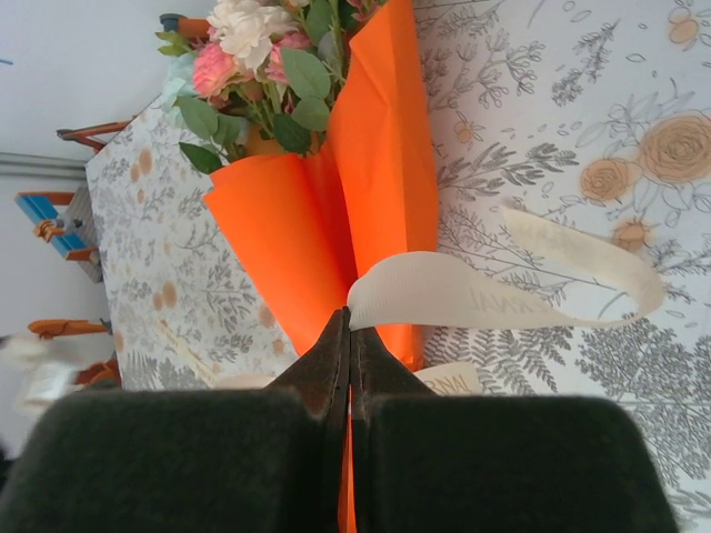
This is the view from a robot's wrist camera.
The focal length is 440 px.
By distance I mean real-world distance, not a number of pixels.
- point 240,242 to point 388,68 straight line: 15.8 centimeters
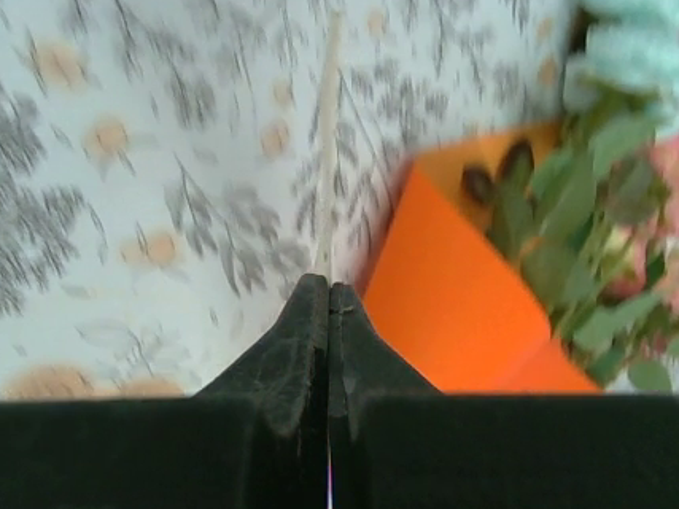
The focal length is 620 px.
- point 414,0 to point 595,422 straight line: 26.8 centimeters
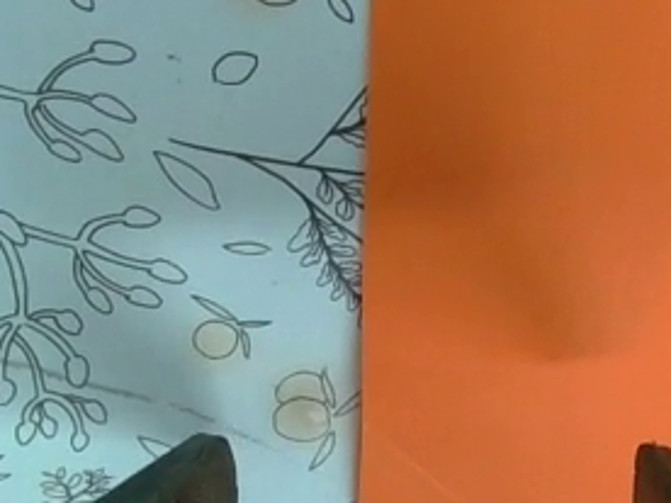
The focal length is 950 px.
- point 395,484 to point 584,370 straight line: 3.9 centimeters
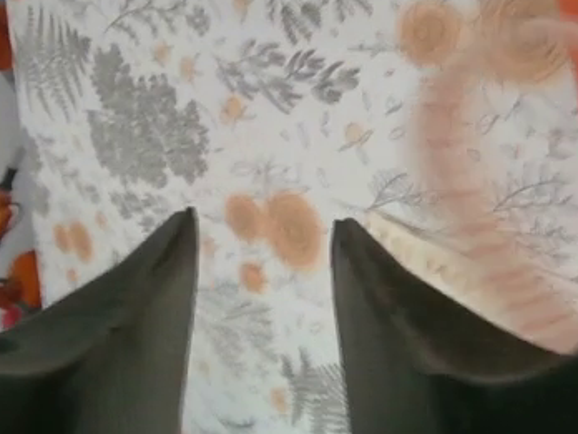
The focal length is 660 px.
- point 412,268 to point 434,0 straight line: 12.4 centimeters
